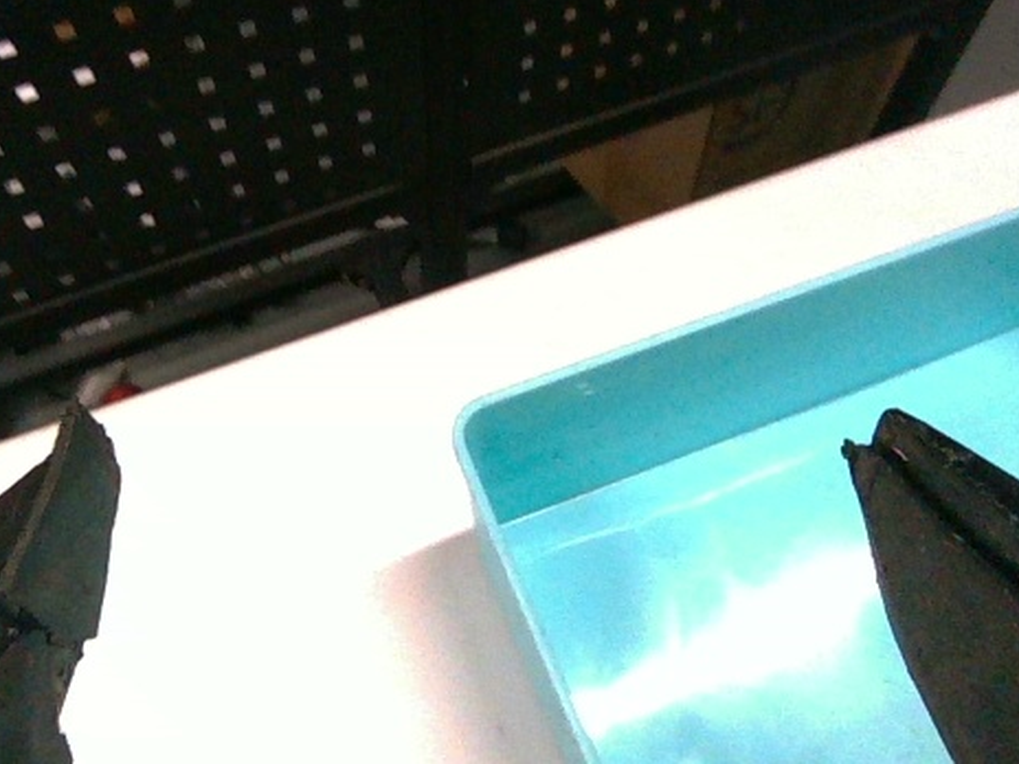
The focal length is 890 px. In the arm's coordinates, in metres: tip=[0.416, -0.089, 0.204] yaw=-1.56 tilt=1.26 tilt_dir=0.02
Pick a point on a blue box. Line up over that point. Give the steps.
Blue box: at (668, 517)
Going straight down, the gripper lands: below the image
Gap right in the image ≈ 0.079 m
Gap up in the image ≈ 0.113 m
Image right, in the arm's axes = (cos(yaw), sin(yaw)) = (cos(-1.56), sin(-1.56)) = (0.011, -1.000)
Image up, in the arm's axes = (-sin(yaw), cos(yaw)) = (1.000, 0.011)
Move = gap right * image right + gap up * image up = 0.079 * (0.011, -1.000) + 0.113 * (1.000, 0.011) = (0.114, -0.078) m
Target = tip + move = (0.416, -0.089) + (0.114, -0.078) = (0.530, -0.167) m
Length of the move = sqrt(0.114^2 + (-0.078)^2) = 0.138 m
Lined up to begin with (within 0.02 m)? 0.138 >= 0.02, so no
